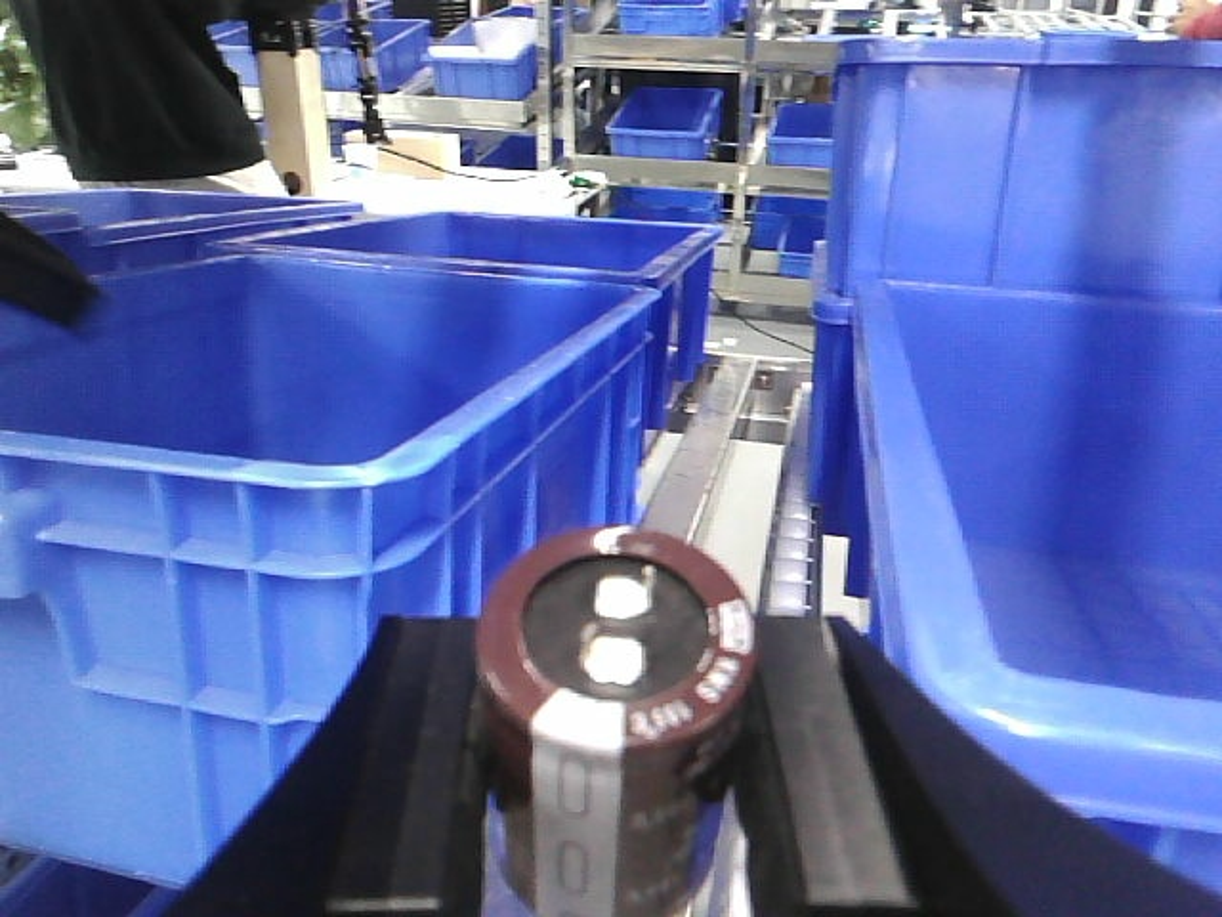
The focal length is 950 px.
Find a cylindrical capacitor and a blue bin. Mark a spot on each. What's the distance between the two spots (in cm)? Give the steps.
Cylindrical capacitor: at (613, 639), depth ≈ 9.5 cm
Blue bin: at (218, 501), depth ≈ 26.8 cm
Offset in the image plane ≈ 11.1 cm
Depth offset = 26.8 - 9.5 = 17.3 cm
Total distance = sqrt(offset in the image plane^2 + depth offset^2) = sqrt(11.1^2 + 17.3^2) = 20.6 cm
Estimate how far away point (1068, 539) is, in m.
0.610
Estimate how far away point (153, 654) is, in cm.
29.7
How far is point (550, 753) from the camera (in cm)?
8.6
